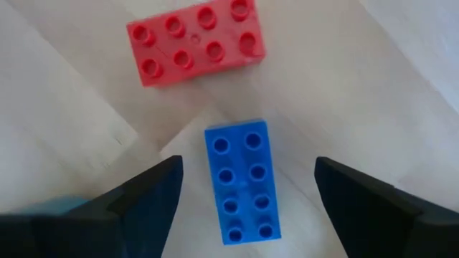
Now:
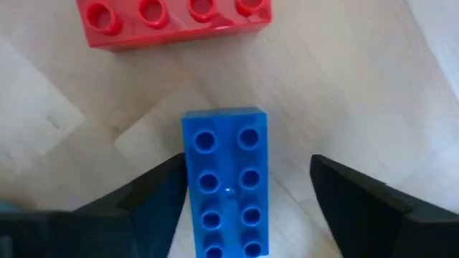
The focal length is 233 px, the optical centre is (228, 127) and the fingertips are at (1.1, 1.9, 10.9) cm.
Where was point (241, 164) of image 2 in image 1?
[249, 161]
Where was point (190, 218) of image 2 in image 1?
[215, 205]
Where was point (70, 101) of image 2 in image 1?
[129, 124]
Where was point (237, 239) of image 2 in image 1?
[253, 222]
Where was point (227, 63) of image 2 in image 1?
[239, 88]
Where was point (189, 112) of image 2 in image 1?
[211, 126]
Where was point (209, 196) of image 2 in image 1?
[227, 187]
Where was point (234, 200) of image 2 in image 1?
[246, 190]
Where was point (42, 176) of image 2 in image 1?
[111, 178]
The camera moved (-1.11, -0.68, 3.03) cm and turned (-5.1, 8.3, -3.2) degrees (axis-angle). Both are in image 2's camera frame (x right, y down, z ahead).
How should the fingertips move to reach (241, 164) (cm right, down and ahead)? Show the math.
In image 1: (249, 161)
Lens distortion: small
Without the rotation = (249, 161) rotated by (5.1, -8.3, 3.2) degrees = (214, 140)
Disparity in x = 214 − 241 = -27 px
Pixels from centre = 214 − 228 = -14 px
Depth = (focal length × move right − pixels from centre × move ahead) ÷ disparity = (233 × (-1.11) − (-14) × 3.03) ÷ (-27) = (-258.63 − (-42.42)) ÷ (-27) = -216.21 ÷ (-27) = 8.0 cm
Right of the camera = (x − centre x) × depth ÷ focal length = (241 − 228) × 8.0 ÷ 233 = 0.4 cm
Down from the camera = (y − centre y) × depth ÷ focal length = (164 − 127) × 8.0 ÷ 233 = 1.3 cm
From the fingertips = (right, down, depth) − fingertips = (0.4, 1.3, 8.0) − (1.1, 1.9, 10.9) = (-0.7, -0.6, -2.9) cm
Would the fingertips close on that exact spot? maybe
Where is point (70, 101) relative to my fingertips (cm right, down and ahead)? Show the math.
In image 1: (129, 124)
Lens distortion: small, but the shift is too small to rely on once the turn is undone
Depth by eye ≈ 9.7 cm
Right of the camera = (x − centre x) × depth ÷ focal length = (70 − 228) × 9.7 ÷ 233 = -6.6 cm
Down from the camera = (y − centre y) × depth ÷ focal length = (101 − 127) × 9.7 ÷ 233 = -1.1 cm
From the fingertips = (right, down, depth) − fingertips = (-6.6, -1.1, 9.7) − (1.1, 1.9, 10.9) = (-7.7, -3.0, -1.2) cm
Would the fingertips close on that exact spot? no
